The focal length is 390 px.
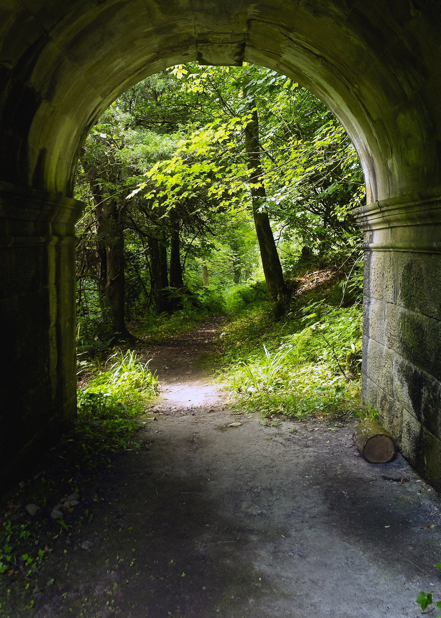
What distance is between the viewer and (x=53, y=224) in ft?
13.4

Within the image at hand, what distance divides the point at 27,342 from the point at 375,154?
406cm

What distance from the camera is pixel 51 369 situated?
13.5 feet

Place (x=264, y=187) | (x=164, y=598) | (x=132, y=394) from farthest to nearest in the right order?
(x=264, y=187) → (x=132, y=394) → (x=164, y=598)

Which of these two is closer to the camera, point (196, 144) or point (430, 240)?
point (430, 240)

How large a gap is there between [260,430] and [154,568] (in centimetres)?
243

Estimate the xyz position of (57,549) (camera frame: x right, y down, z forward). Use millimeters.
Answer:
(-1134, 1675, 2713)

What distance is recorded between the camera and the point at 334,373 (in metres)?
6.16

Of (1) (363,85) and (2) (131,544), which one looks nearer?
(2) (131,544)

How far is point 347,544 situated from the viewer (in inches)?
108

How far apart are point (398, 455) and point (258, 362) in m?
3.96

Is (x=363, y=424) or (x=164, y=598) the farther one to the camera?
(x=363, y=424)

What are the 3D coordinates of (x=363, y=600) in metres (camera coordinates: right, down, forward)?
(0.84, 1.70, 2.28)

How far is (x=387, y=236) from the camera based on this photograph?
417cm

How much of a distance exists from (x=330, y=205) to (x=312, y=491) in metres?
8.06

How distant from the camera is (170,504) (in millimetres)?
3271

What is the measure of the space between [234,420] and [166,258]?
11.8 meters

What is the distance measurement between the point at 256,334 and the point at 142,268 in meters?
6.66

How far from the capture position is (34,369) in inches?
147

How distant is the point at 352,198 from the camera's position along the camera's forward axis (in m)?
8.77

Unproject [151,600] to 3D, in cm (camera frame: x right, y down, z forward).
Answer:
(-41, 173, 231)

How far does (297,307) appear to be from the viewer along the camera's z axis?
10.6 m

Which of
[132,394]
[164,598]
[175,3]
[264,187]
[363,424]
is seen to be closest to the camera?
[164,598]
